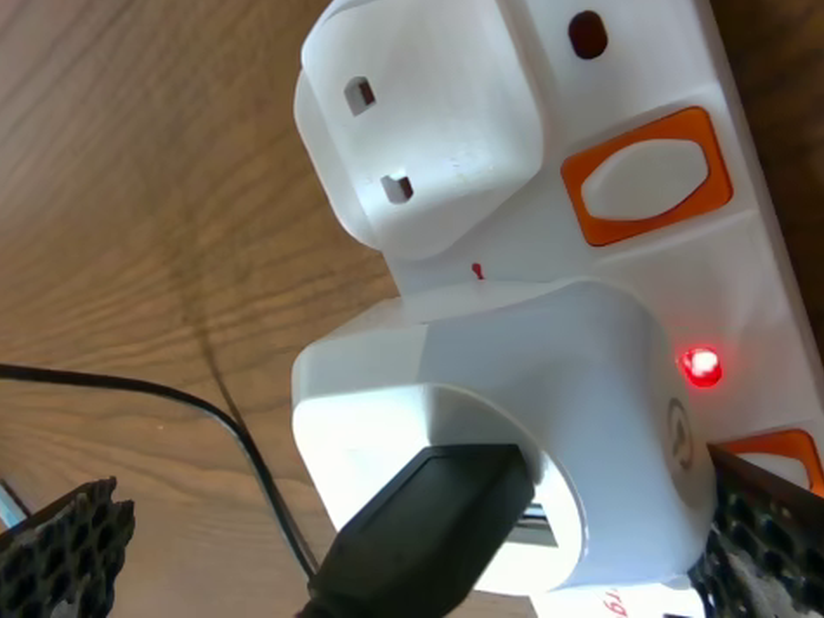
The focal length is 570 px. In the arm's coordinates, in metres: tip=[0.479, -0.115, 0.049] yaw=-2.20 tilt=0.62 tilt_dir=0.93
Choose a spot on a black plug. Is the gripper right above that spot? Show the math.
Black plug: at (427, 523)
Spot straight below the gripper: (380, 505)
Error right in the picture ≈ 0.019 m
Error up in the picture ≈ 0.022 m, after correcting for the viewing angle (in raw pixels, the point is below the landing spot)
Picture right, in the arm's axes = (cos(yaw), sin(yaw)) = (cos(-2.20), sin(-2.20)) = (-0.589, -0.808)
Picture up, in the arm's axes = (-sin(yaw), cos(yaw)) = (0.808, -0.589)
Move = error right * picture right + error up * picture up = 0.019 * (-0.589, -0.808) + 0.022 * (0.808, -0.589) = (0.007, -0.028) m
Goal = tip + move = (0.479, -0.115) + (0.007, -0.028) = (0.486, -0.143) m
Length of the move = sqrt(0.007^2 + (-0.028)^2) = 0.029 m
Lined up (within 0.02 m)? 0.029 >= 0.02, so no
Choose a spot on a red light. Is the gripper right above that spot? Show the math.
Red light: at (699, 361)
Spot straight below the gripper: (380, 505)
Error right in the picture ≈ 0.038 m
Error up in the picture ≈ 0.025 m
Picture right, in the arm's axes = (cos(yaw), sin(yaw)) = (cos(-2.20), sin(-2.20)) = (-0.589, -0.808)
Picture up, in the arm's axes = (-sin(yaw), cos(yaw)) = (0.808, -0.589)
Move = error right * picture right + error up * picture up = 0.038 * (-0.589, -0.808) + 0.025 * (0.808, -0.589) = (-0.002, -0.045) m
Goal = tip + move = (0.479, -0.115) + (-0.002, -0.045) = (0.477, -0.160) m
Length of the move = sqrt((-0.002)^2 + (-0.045)^2) = 0.045 m
Lined up (within 0.02 m)? 0.045 >= 0.02, so no
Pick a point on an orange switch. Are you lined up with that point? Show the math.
Orange switch: at (644, 172)
Spot straight below the gripper: (380, 505)
Error right in the picture ≈ 0.025 m
Error up in the picture ≈ 0.054 m
Picture right, in the arm's axes = (cos(yaw), sin(yaw)) = (cos(-2.20), sin(-2.20)) = (-0.589, -0.808)
Picture up, in the arm's axes = (-sin(yaw), cos(yaw)) = (0.808, -0.589)
Move = error right * picture right + error up * picture up = 0.025 * (-0.589, -0.808) + 0.054 * (0.808, -0.589) = (0.029, -0.052) m
Goal = tip + move = (0.479, -0.115) + (0.029, -0.052) = (0.508, -0.167) m
Length of the move = sqrt(0.029^2 + (-0.052)^2) = 0.060 m
Lined up (within 0.02 m)? 0.060 >= 0.02, so no
